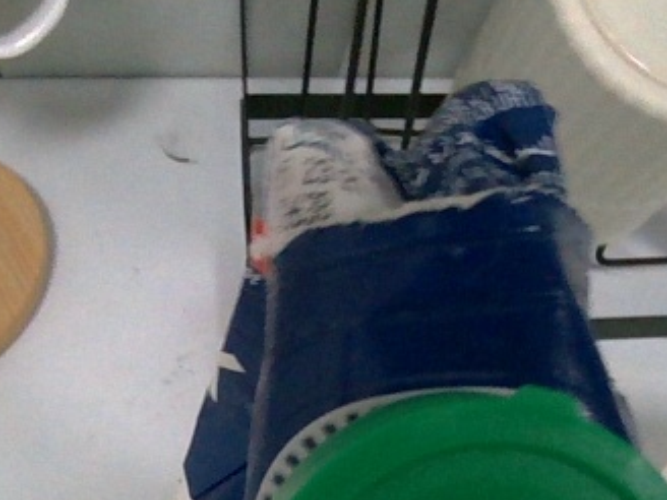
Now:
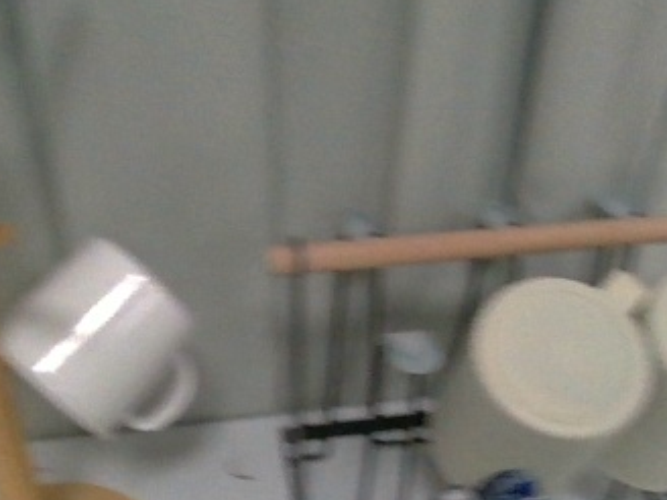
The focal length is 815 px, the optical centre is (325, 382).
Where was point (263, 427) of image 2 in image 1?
[218, 93]
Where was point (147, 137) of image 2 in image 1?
out of view
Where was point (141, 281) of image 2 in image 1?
out of view
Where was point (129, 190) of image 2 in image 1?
out of view
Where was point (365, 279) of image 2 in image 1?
out of view
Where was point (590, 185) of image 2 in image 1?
out of view
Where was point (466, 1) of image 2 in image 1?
out of view
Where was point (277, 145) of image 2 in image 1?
out of view
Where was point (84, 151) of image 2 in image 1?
out of view
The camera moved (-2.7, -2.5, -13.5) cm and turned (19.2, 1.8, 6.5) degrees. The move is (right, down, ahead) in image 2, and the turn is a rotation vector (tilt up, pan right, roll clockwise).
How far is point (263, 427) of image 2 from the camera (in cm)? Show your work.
Same point in image 1: (218, 93)
Lens distortion: small
Corrected for the turn = (218, 93) rotated by (-19.2, -1.8, -6.5) degrees = (183, 391)
Shift in x = 183 - 263 = -80 px
Pixels from centre = 183 - 325 = -142 px
Depth = (focal length * move right - pixels from centre * move ahead) / shift = (815 * (-2.7) - (-142) * (-13.5)) / (-80) = (-2200.5 - 1917) / (-80) = -4117.5 / (-80) = 51.5 cm
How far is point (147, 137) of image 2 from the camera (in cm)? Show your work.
Same point in image 1: out of view, so can't triangulate
Depth ~ 36.0 cm
